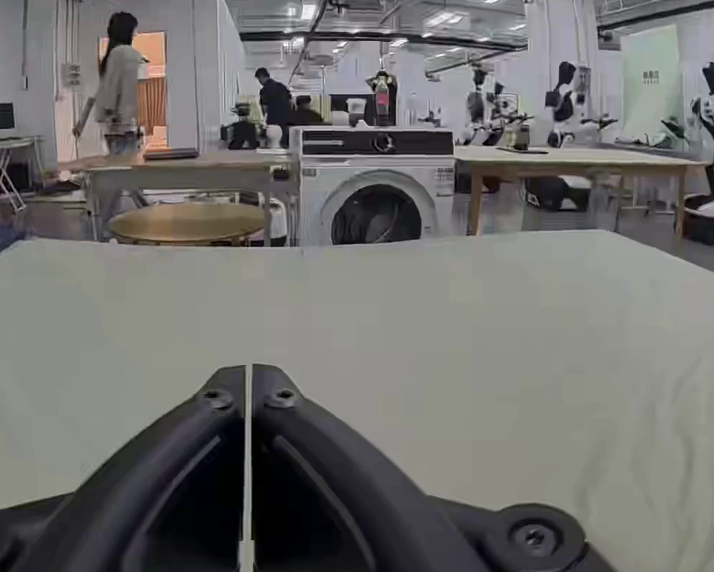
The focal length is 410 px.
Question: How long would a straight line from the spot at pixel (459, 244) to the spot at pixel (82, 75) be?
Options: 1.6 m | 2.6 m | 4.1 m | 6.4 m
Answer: 6.4 m

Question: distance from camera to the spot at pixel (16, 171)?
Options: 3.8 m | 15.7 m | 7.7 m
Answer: 3.8 m

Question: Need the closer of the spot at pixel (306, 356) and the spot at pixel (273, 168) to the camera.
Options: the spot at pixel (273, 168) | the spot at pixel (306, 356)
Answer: the spot at pixel (306, 356)

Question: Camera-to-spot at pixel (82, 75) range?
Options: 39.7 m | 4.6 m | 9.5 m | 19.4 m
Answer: 4.6 m

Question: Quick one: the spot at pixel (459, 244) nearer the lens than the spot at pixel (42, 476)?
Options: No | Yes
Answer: No

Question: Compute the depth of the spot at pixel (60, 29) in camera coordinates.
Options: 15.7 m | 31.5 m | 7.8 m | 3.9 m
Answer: 3.9 m

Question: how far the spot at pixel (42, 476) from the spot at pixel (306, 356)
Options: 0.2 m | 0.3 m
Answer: 0.3 m

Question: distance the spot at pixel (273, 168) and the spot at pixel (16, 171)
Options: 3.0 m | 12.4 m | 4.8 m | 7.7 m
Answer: 4.8 m

